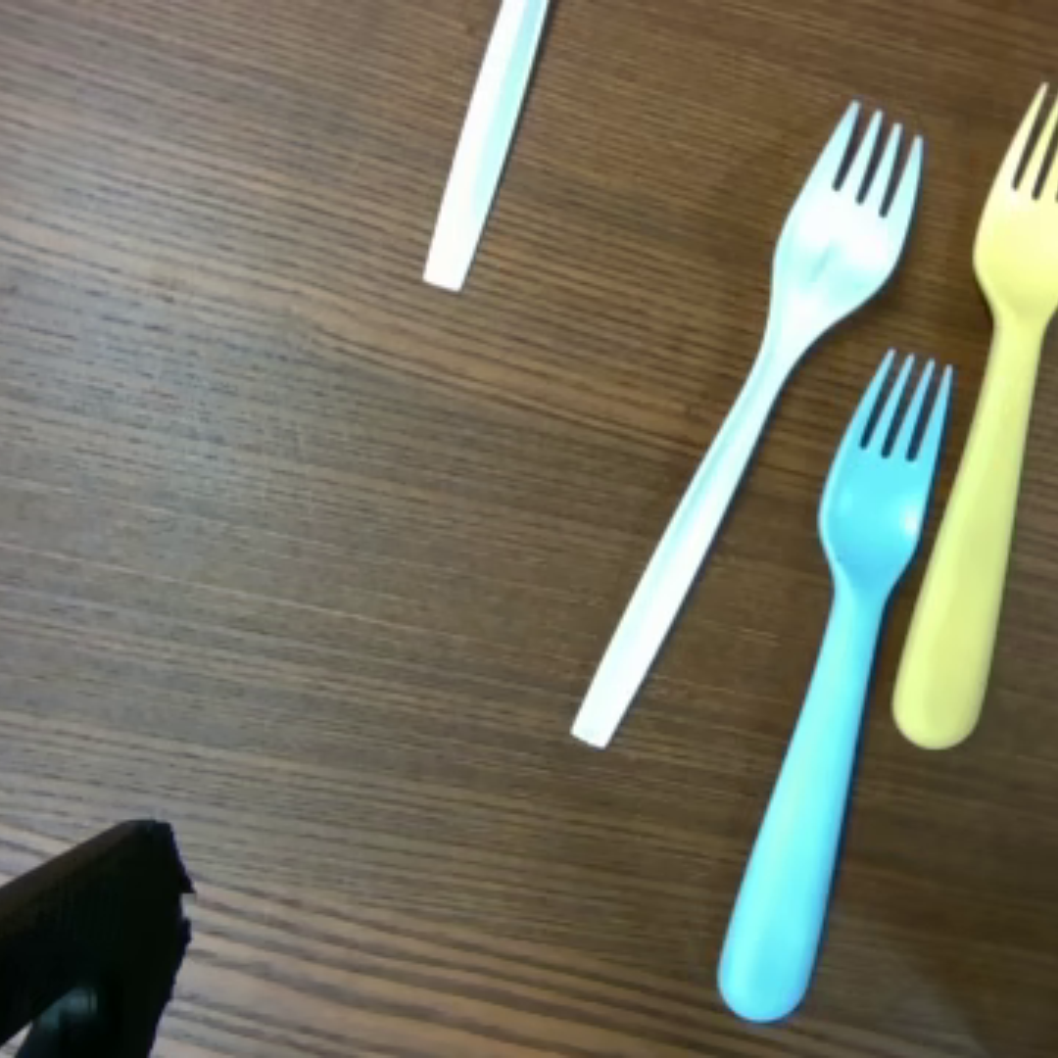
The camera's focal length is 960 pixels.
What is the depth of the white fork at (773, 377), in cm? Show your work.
Real size ≈ 16.6 cm
Opposite edges: (591, 741), (899, 126)
Apparent size = √((899 - 591)² + (741 - 126)²) = 688 px
Depth = focal length · real size / apparent size = 960 · 16.6 / 688 = 23.2 cm
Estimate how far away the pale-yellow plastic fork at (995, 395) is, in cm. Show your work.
Real size ≈ 16.6 cm
Opposite edges: (926, 744), (1056, 93)
Apparent size = √((1056 - 926)² + (744 - 93)²) = 664 px
Depth = focal length · real size / apparent size = 960 · 16.6 / 664 = 24.0 cm
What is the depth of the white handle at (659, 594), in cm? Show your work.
Real size ≈ 10.2 cm
Opposite edges: (586, 742), (779, 355)
Apparent size = √((779 - 586)² + (742 - 355)²) = 432 px
Depth = focal length · real size / apparent size = 960 · 10.2 / 432 = 22.7 cm
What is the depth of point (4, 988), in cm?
7.0
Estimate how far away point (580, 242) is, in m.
0.23
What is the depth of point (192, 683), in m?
0.21
